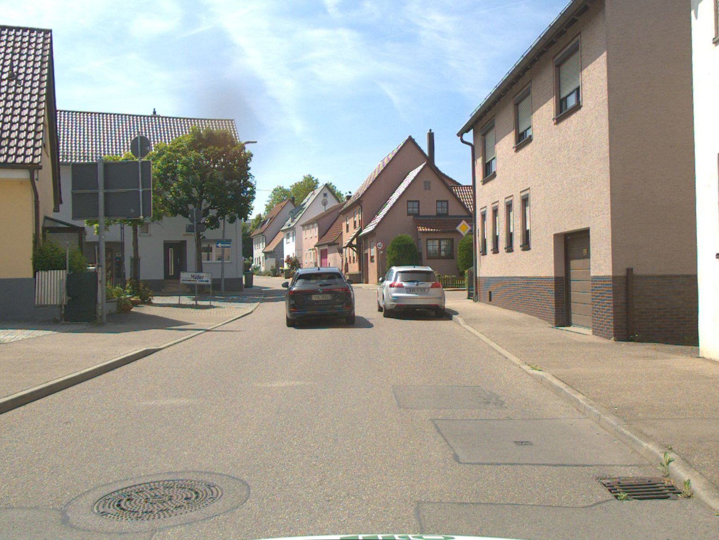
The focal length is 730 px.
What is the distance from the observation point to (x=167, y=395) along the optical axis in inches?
358

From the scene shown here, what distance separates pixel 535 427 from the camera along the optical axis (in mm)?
6781

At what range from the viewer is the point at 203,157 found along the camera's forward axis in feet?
116

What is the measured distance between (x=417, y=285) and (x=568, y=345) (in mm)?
8052

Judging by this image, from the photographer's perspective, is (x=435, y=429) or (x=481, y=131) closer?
(x=435, y=429)

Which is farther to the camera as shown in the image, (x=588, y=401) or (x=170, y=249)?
(x=170, y=249)

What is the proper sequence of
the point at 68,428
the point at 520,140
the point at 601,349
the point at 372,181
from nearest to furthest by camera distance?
the point at 68,428 → the point at 601,349 → the point at 520,140 → the point at 372,181

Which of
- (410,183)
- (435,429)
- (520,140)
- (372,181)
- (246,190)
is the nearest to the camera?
(435,429)

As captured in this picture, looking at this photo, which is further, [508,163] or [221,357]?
[508,163]

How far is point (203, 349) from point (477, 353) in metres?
5.24

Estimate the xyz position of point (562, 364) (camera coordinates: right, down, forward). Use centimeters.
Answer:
(298, 131, 1064)

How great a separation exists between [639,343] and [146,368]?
8685mm

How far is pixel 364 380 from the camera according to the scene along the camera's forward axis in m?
9.69

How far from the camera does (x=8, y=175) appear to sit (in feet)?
60.2

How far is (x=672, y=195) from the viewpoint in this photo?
14.2 meters

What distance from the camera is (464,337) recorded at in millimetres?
15150

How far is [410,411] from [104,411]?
349 cm

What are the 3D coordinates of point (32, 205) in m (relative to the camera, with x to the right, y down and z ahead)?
(-8.60, -1.61, 19.08)

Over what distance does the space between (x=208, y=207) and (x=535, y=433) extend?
3175 centimetres

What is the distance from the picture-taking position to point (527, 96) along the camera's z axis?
795 inches

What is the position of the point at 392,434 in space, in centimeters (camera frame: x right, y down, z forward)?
(30, 143, 664)

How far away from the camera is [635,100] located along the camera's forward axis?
14.2 m

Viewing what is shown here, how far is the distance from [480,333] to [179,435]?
1012cm
